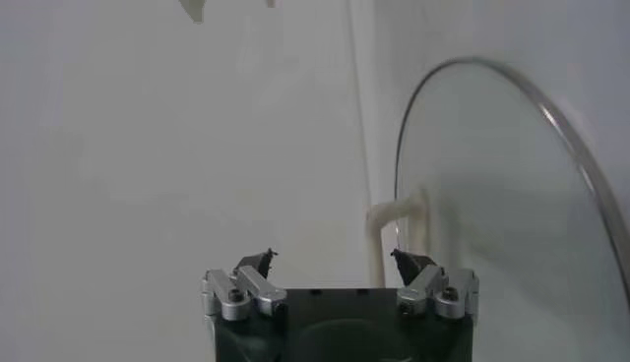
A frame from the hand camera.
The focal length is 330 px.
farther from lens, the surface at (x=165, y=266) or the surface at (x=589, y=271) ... The surface at (x=165, y=266)
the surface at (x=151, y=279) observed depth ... 55.2 centimetres
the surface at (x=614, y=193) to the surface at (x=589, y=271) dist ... 3.9 centimetres
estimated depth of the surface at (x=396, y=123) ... 39.2 centimetres
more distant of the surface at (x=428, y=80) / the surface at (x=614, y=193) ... The surface at (x=428, y=80)
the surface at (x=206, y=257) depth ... 56.2 centimetres
